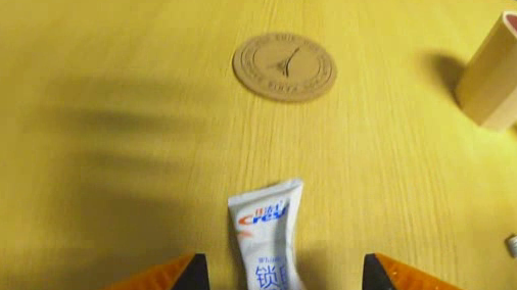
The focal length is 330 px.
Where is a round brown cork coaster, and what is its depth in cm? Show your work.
Location: (286, 69)
Edges: (233, 67), (335, 67)
Size in the image = 335 - 233 = 102 px
Physical size ~ 9.3 cm
Depth = focal length * physical size / size in the image = 330 * 9.3 / 102 = 30.1 cm
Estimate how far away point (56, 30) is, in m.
0.270
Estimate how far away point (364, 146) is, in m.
0.250
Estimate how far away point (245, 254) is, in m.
0.172
